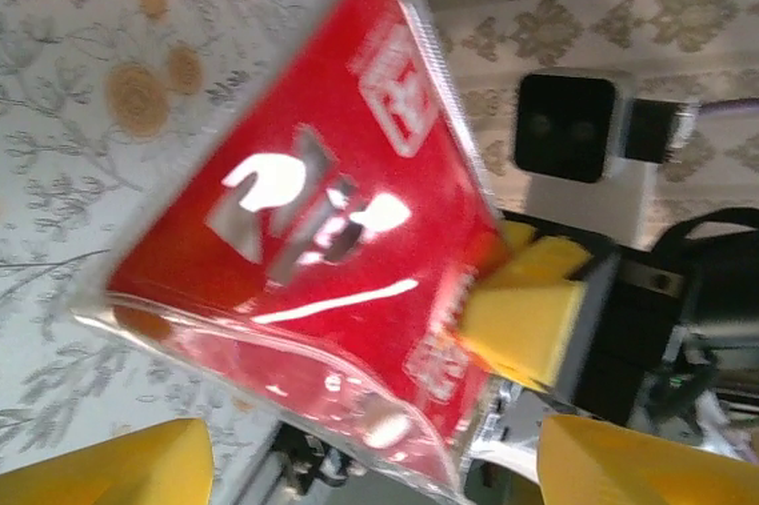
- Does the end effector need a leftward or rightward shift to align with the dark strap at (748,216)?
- Right.
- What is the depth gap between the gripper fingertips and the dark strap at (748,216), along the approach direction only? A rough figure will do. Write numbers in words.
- One hundred seventy-nine millimetres.
